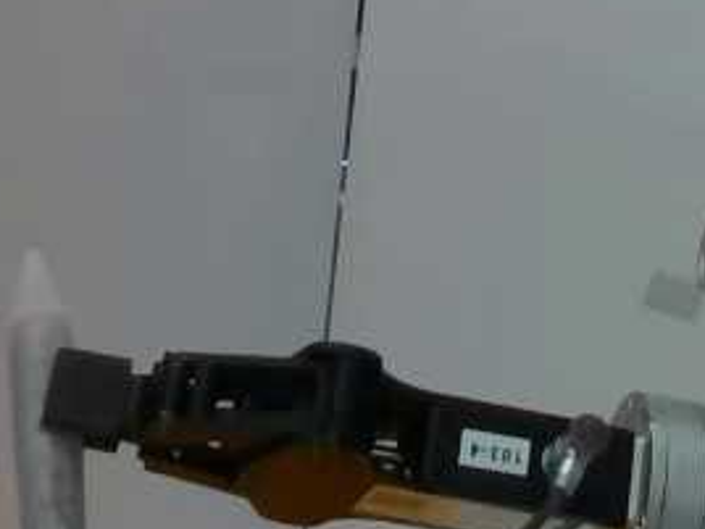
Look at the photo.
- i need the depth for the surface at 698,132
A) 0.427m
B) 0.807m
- B
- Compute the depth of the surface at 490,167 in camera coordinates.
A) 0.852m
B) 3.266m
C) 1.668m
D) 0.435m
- A
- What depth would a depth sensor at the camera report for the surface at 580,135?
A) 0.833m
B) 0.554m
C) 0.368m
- A
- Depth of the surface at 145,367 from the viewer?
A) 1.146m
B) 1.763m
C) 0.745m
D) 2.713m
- C
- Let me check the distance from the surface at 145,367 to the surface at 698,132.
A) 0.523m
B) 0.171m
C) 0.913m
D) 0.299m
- D
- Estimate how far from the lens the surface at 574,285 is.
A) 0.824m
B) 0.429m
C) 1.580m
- A
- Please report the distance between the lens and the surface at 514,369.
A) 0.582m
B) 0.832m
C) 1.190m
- B
